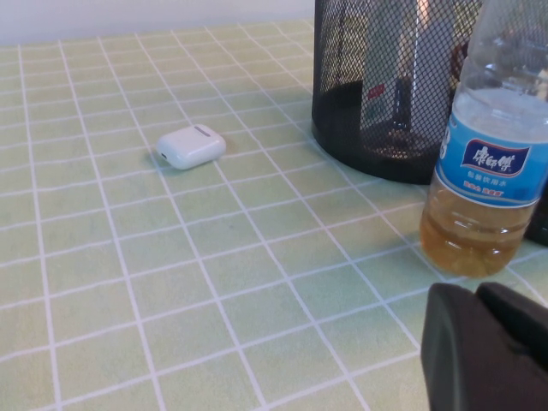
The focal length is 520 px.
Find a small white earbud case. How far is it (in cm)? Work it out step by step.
Pixel: (193, 145)
Endpoints: (163, 157), (219, 136)
Span in the image = √((219 - 163)² + (157 - 136)²) = 60 px
Actual span ≈ 5.2 cm
Distance from the camera = focal length × actual span / span in the image = 520 × 5.2 / 60 = 45.1 cm
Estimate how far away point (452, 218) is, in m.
0.328
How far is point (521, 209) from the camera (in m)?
0.308
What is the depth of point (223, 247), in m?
0.366
